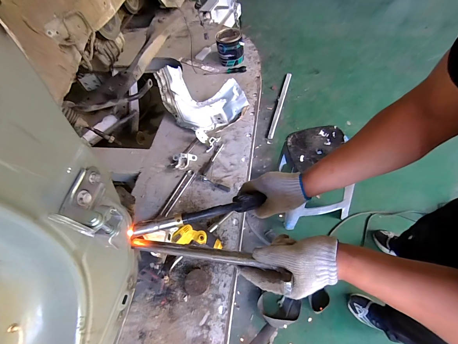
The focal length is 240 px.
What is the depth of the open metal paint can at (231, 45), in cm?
143.5
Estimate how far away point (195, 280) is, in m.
0.781
